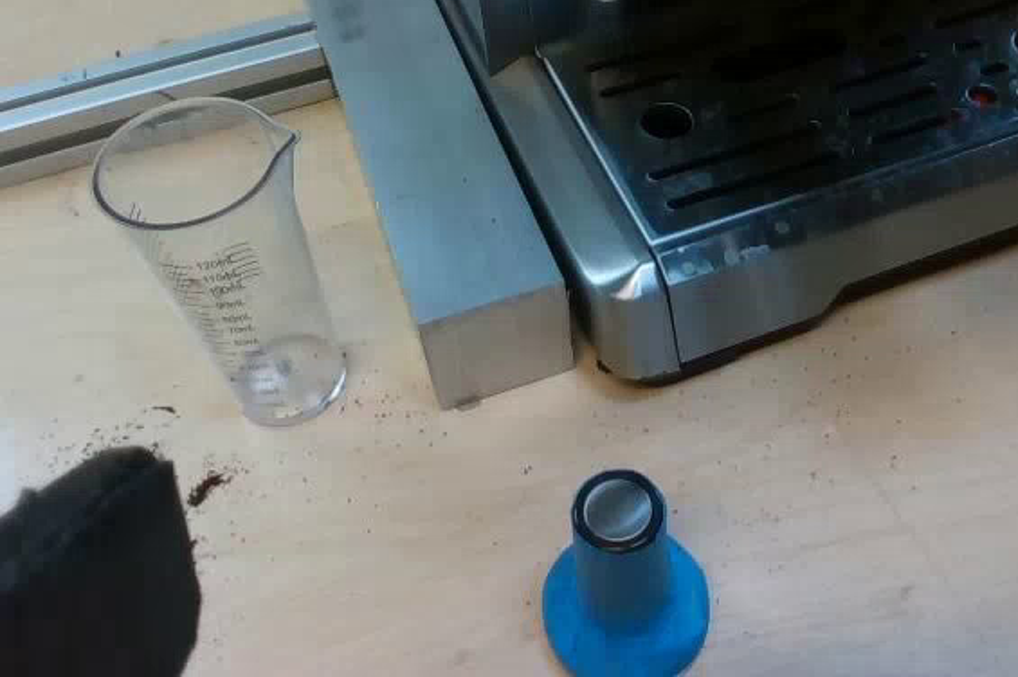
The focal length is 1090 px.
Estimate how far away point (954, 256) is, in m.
0.422
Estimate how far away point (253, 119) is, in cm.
32.3
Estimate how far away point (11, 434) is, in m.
0.389
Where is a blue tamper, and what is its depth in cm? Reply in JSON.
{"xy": [626, 591], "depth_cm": 29.3}
